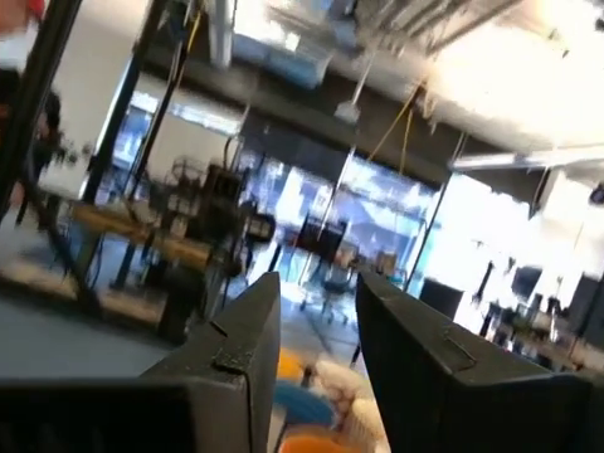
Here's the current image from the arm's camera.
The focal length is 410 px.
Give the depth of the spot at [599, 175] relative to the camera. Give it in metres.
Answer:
4.51
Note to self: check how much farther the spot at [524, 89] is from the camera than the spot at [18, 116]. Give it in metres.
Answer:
3.01
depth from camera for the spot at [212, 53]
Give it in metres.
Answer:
4.28
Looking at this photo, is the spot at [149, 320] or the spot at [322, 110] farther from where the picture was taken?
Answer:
spot at [322, 110]
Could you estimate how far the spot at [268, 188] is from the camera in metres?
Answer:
4.51
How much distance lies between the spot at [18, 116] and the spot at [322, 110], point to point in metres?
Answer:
4.11
